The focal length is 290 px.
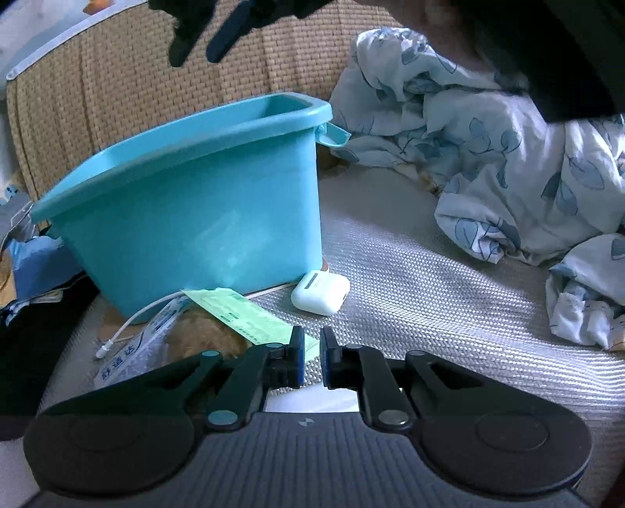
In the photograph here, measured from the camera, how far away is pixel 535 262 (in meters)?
0.23

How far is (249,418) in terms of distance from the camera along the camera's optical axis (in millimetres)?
60

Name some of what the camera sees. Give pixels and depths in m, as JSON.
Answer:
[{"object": "green slip", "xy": [250, 319], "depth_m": 0.202}]

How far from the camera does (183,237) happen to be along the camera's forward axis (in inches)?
8.20

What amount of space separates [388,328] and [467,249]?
0.12 meters

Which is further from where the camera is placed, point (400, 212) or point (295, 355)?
point (400, 212)

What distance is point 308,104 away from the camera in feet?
0.67

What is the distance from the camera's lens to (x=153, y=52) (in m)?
0.34

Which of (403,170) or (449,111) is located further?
(403,170)

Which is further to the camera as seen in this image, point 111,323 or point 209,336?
point 111,323

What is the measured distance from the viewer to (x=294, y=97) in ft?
0.82

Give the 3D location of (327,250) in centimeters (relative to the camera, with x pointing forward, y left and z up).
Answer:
(30.9, -2.0, 1.2)

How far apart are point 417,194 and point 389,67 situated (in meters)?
0.16

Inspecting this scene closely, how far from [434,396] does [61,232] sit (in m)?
0.26

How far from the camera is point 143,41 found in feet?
1.07

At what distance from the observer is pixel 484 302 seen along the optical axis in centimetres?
21.3

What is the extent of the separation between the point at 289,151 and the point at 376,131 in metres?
0.23

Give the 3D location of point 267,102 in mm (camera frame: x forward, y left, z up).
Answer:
(300, 48, 185)
